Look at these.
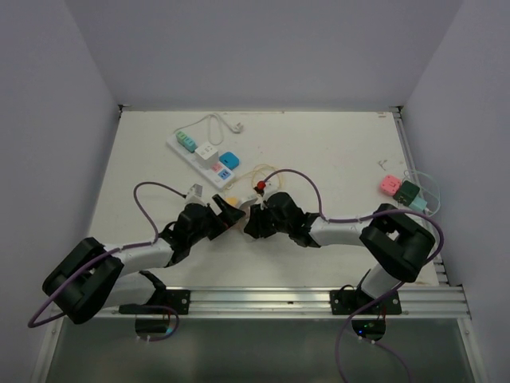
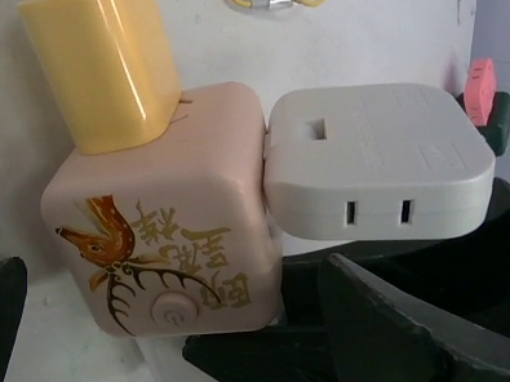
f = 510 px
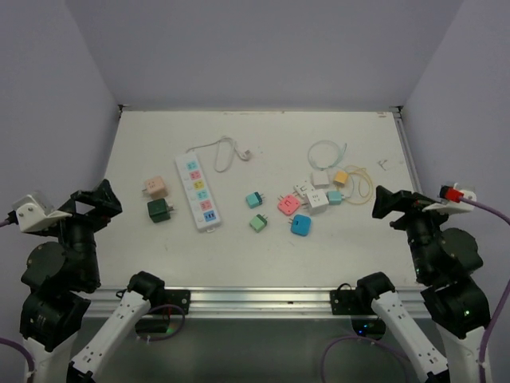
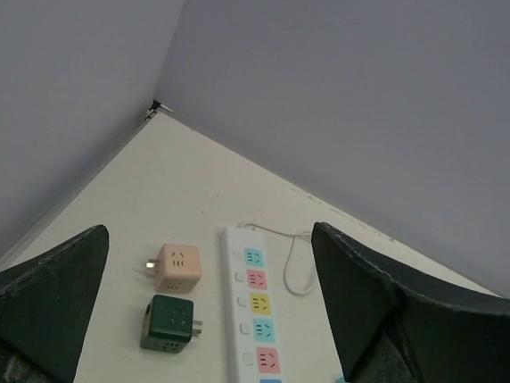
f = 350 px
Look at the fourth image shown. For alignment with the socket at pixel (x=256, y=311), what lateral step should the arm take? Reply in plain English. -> Approximately 49 mm right.
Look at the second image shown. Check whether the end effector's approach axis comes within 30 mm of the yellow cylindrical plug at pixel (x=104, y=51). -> Nope.
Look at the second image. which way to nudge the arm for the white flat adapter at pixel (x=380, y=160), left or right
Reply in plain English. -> That's right.
